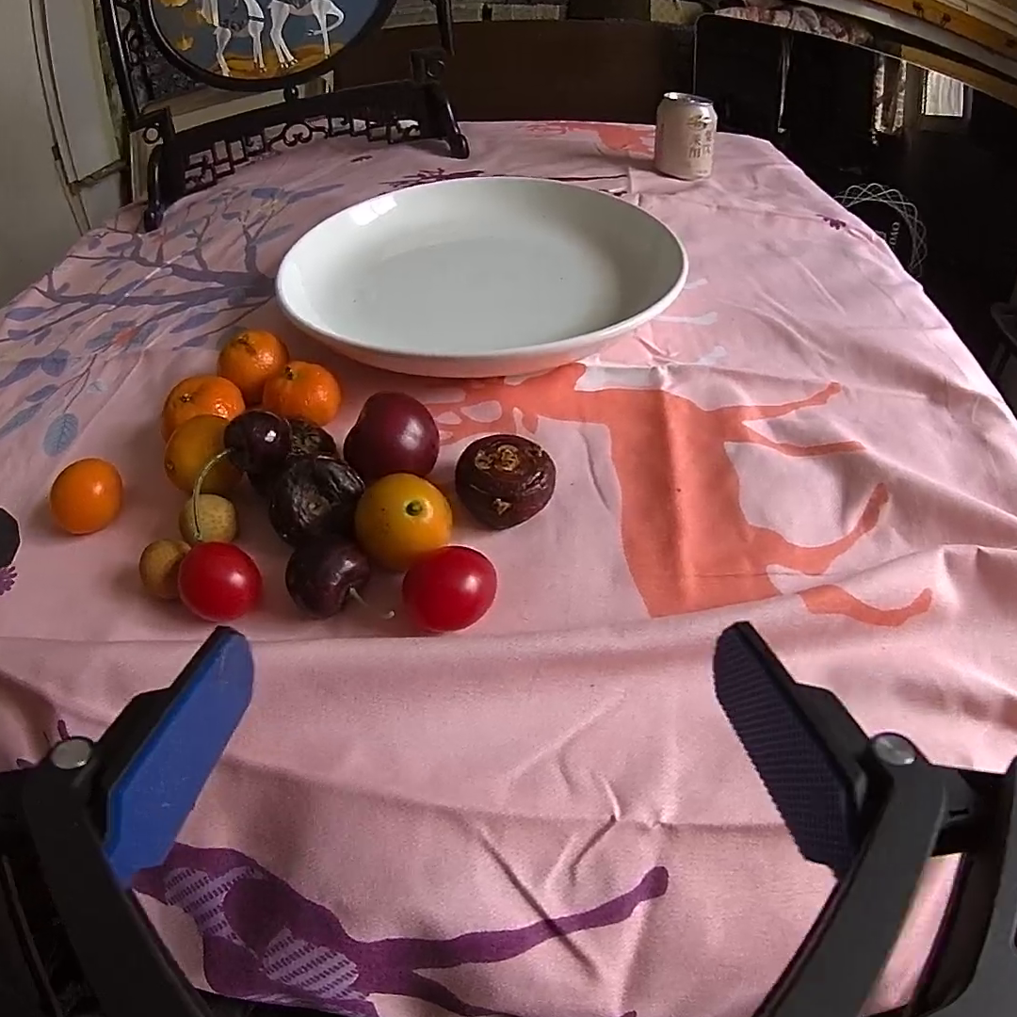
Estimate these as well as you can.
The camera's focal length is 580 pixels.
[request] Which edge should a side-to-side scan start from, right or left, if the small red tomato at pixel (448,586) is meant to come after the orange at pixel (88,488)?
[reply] Left
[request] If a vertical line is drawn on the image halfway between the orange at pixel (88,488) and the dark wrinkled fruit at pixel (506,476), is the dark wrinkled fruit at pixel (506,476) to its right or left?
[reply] Right
